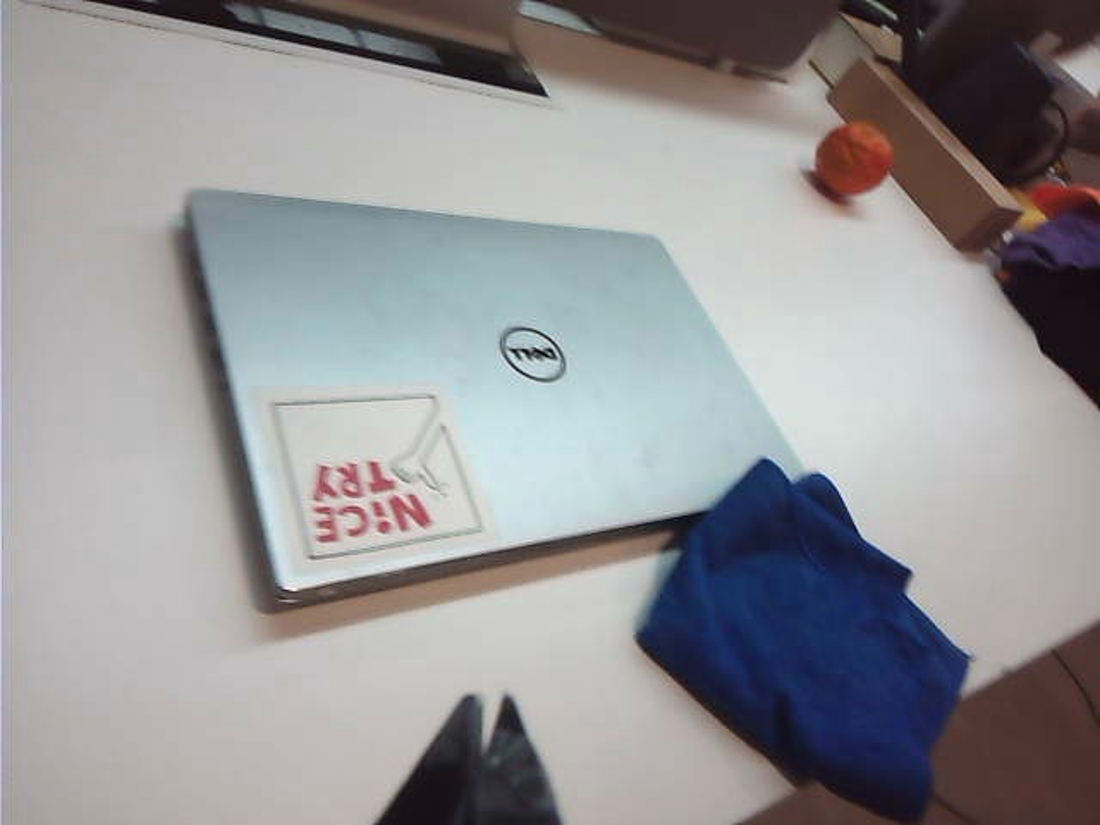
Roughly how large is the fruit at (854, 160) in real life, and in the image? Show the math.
Actual size ≈ 7.4 cm
Opposite edges: (828, 134), (878, 183)
Size in the image = √((878 − 828)² + (183 − 134)²) = 70 px
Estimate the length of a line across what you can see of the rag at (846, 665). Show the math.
Actual size ≈ 17.0 cm
Opposite edges: (692, 525), (934, 745)
Size in the image = √((934 − 692)² + (745 − 525)²) = 327 px
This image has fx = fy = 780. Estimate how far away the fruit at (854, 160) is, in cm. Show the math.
Distance = focal length × actual size ÷ size in the image = 780 × 7.4 ÷ 70 = 82.5 cm
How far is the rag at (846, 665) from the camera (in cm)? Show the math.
Distance = focal length × actual size ÷ size in the image = 780 × 17.0 ÷ 327 = 40.6 cm
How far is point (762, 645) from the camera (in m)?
0.385
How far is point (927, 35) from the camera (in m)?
1.004
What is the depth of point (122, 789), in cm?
25.0
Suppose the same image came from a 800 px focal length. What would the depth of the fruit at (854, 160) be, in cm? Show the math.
Distance = focal length × actual size ÷ size in the image = 800 × 7.4 ÷ 70 = 84.6 cm
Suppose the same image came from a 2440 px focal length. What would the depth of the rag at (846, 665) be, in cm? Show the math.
Distance = focal length × actual size ÷ size in the image = 2440 × 17.0 ÷ 327 = 126.9 cm
